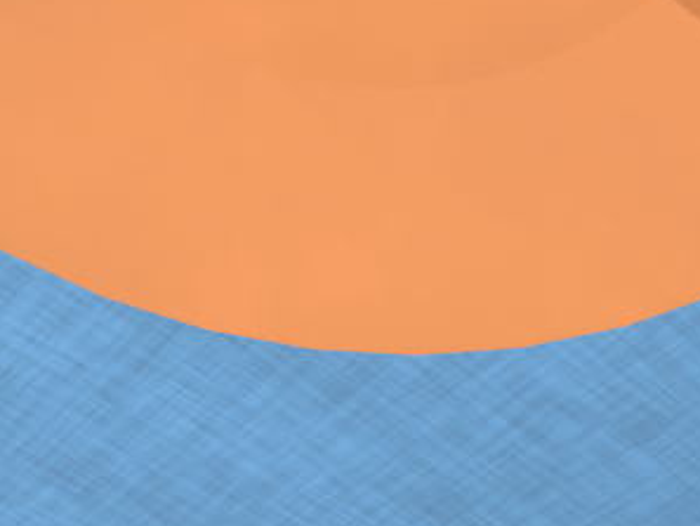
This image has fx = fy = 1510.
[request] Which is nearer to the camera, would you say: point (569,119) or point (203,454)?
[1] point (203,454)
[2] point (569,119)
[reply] [2] point (569,119)
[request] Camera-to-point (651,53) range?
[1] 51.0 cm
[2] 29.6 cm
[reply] [2] 29.6 cm
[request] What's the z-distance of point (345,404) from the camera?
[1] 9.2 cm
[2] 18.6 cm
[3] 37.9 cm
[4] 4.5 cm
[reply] [3] 37.9 cm
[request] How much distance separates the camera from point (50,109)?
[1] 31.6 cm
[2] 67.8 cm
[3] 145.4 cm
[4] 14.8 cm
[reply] [1] 31.6 cm
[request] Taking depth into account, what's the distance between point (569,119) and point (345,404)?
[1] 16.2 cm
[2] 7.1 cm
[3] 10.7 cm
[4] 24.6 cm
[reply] [3] 10.7 cm
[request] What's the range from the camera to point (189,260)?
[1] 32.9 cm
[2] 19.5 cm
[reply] [1] 32.9 cm
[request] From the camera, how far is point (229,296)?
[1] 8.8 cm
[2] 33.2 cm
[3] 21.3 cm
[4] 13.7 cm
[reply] [2] 33.2 cm
